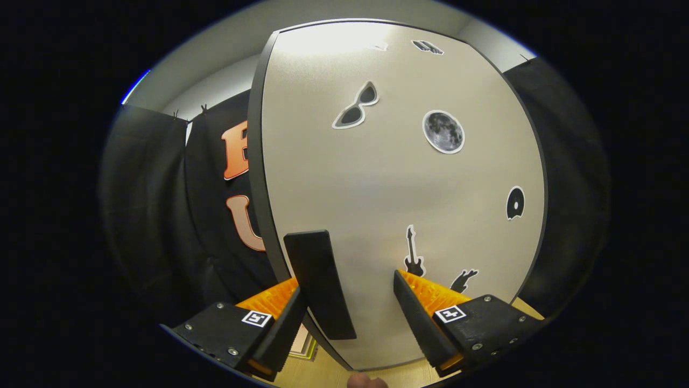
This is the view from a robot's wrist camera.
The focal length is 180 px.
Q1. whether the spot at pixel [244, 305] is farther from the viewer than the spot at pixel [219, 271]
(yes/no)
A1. no

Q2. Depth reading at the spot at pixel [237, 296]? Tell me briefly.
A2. I'd say 0.663 meters.

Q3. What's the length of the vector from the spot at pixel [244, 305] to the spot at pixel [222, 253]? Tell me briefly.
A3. Best guess: 0.842 meters.

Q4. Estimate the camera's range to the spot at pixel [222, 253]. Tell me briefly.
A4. About 0.668 meters from the camera.

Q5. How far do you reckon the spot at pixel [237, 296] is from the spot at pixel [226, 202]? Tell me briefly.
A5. That's roughly 0.580 meters.

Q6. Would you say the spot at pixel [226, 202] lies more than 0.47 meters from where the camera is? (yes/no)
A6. yes

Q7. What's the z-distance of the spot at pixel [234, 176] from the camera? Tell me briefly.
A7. The depth is 0.641 meters.

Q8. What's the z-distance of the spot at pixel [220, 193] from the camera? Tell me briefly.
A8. 0.656 meters from the camera.

